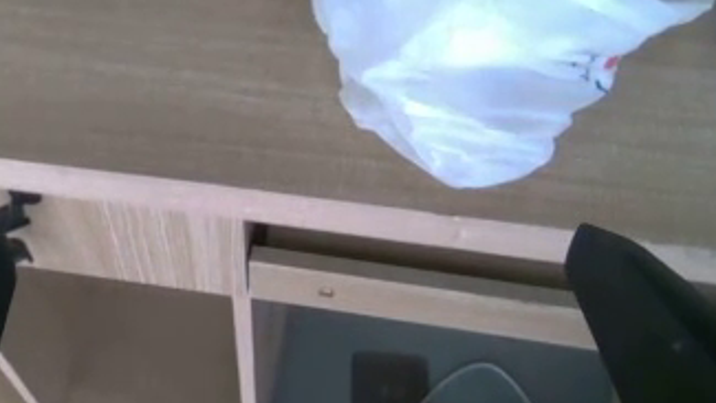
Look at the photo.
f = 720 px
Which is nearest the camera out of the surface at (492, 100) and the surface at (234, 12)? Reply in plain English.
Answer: In the depth comparison of the surface at (492, 100) and the surface at (234, 12), the closer one is the surface at (492, 100).
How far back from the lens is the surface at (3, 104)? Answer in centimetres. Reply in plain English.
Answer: The camera sees the surface at (3, 104) at a depth of 41.6 cm.
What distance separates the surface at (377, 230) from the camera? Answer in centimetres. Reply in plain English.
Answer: In this image, the depth of the surface at (377, 230) is roughly 41.5 cm.
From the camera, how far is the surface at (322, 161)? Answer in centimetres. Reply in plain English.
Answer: The picture puts the surface at (322, 161) at a depth of 41.5 cm.
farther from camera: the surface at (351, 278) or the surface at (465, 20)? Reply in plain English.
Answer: In terms of distance to the camera, between the surface at (351, 278) and the surface at (465, 20) the larger belongs to the surface at (351, 278).
